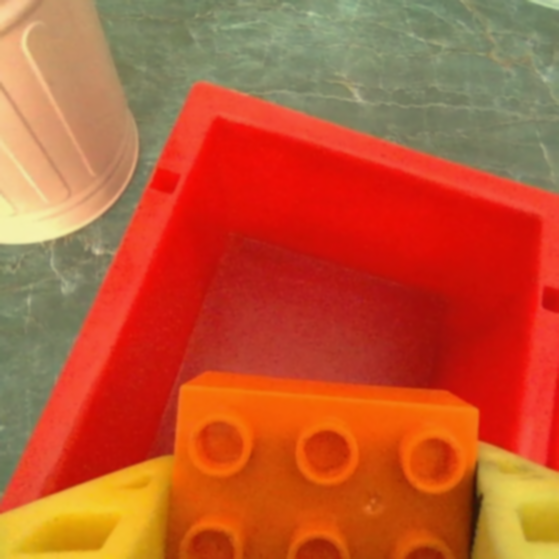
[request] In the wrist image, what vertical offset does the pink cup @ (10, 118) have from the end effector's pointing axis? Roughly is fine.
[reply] 56 mm up
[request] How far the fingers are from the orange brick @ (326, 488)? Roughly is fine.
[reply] 17 mm
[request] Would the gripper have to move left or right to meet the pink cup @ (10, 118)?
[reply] left
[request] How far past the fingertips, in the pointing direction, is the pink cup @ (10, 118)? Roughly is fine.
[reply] 79 mm
